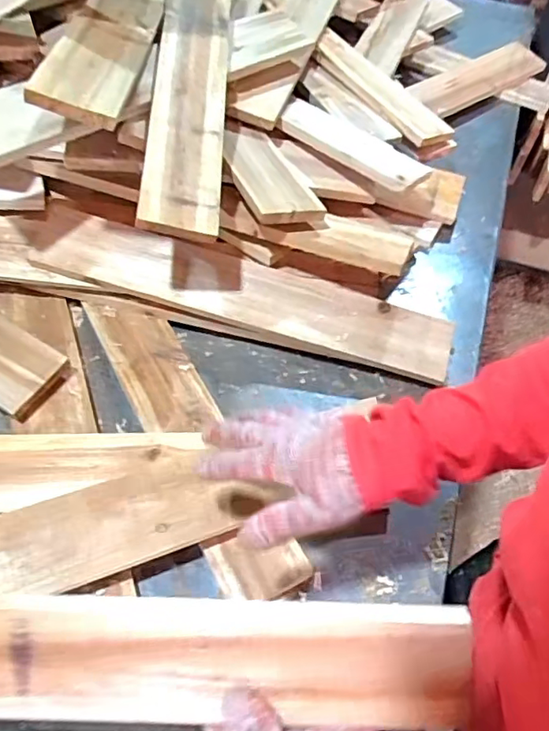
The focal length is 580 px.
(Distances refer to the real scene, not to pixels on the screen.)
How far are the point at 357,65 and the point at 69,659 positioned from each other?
0.890 metres

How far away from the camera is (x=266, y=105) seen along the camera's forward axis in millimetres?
778

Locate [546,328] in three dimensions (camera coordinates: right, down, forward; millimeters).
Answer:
(827, -113, 1717)

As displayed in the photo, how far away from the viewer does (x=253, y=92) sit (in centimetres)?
75.2

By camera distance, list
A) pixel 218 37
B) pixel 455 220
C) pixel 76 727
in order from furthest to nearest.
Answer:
1. pixel 455 220
2. pixel 218 37
3. pixel 76 727

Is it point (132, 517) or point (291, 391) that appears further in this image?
point (291, 391)

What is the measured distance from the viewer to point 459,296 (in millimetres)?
753

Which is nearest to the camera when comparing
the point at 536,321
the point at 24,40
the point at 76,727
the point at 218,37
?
the point at 76,727

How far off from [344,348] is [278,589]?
0.863 feet

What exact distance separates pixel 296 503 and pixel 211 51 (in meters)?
0.574

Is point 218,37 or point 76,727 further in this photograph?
point 218,37

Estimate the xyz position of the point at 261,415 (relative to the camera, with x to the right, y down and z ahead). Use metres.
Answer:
(-0.010, 0.040, 0.469)

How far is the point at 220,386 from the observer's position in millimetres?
650

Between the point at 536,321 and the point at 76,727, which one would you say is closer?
the point at 76,727

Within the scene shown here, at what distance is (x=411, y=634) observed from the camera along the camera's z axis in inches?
14.01

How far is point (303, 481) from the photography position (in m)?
0.408

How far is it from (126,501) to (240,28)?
1.983 feet

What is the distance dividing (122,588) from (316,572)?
171mm

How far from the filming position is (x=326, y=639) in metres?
0.361

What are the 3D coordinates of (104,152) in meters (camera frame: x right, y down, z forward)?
(-0.187, -0.235, 0.637)

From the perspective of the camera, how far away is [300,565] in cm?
52.9

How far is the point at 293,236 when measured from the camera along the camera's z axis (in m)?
0.641

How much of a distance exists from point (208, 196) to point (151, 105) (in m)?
0.146
